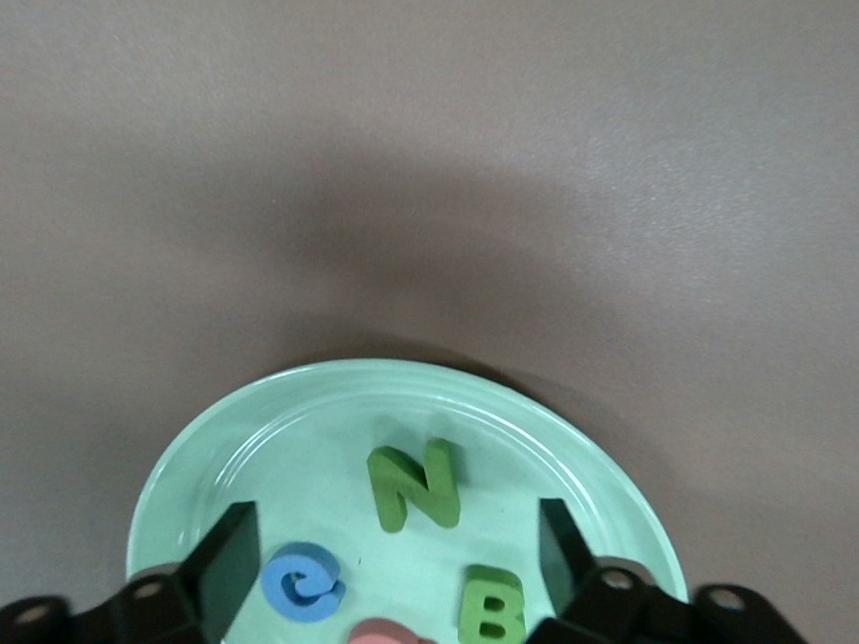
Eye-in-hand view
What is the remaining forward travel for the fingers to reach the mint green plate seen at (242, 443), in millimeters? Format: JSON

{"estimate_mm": 26}

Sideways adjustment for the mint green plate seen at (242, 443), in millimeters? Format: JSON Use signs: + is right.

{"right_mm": -58}

